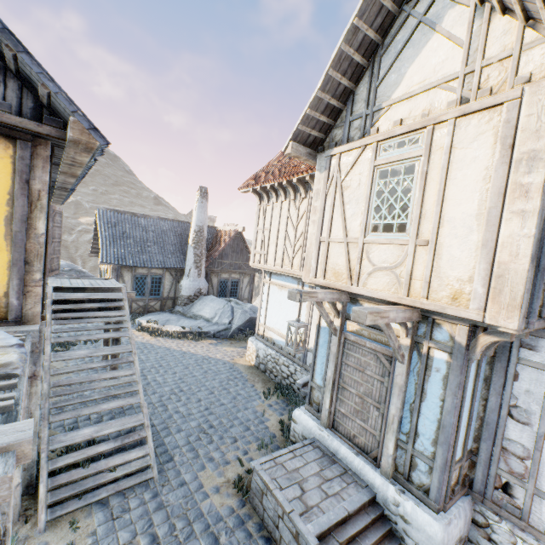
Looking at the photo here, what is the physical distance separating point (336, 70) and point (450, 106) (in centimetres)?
241

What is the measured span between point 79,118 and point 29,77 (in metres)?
0.80

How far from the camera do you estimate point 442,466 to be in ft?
13.3

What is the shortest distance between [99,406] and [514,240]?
7.71m

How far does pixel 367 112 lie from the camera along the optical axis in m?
5.55

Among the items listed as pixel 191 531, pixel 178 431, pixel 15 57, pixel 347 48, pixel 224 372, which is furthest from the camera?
pixel 224 372

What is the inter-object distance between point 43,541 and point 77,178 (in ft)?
22.6

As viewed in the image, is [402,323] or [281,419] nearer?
[402,323]

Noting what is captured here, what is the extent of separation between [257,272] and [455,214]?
16559 millimetres

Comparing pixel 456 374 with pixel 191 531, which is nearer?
pixel 456 374

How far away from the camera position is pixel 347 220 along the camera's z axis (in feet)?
18.3

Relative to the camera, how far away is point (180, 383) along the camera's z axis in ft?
29.4

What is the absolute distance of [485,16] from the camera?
395 cm

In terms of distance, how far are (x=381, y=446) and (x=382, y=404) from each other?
740 millimetres

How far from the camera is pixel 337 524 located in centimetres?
408

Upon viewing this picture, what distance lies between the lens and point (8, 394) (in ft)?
8.09

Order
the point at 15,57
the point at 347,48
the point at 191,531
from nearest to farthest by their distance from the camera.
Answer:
the point at 15,57 < the point at 191,531 < the point at 347,48

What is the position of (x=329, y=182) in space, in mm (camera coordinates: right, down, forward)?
(1268, -1982, 6012)

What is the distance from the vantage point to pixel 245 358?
1173 cm

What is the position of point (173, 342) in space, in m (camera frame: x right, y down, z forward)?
(-4.56, 3.23, 12.52)

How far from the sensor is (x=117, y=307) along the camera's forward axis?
321 inches

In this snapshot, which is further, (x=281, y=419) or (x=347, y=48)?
(x=281, y=419)

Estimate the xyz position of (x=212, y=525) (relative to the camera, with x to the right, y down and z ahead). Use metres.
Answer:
(-0.99, 4.20, 4.52)
